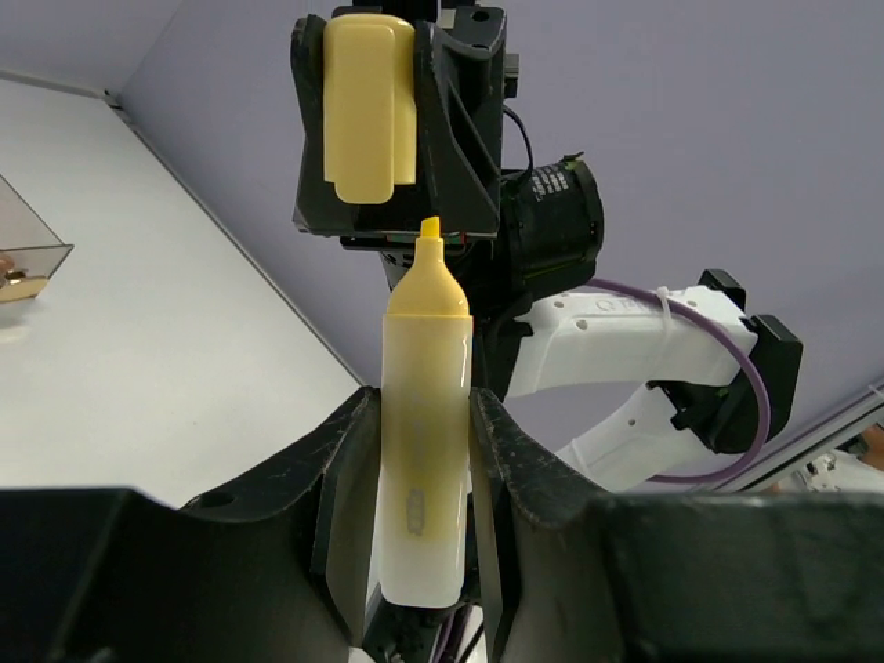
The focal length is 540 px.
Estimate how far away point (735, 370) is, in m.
0.384
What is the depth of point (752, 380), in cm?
37.5
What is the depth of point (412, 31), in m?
0.129
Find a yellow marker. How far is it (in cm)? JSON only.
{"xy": [428, 323], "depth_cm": 13.9}
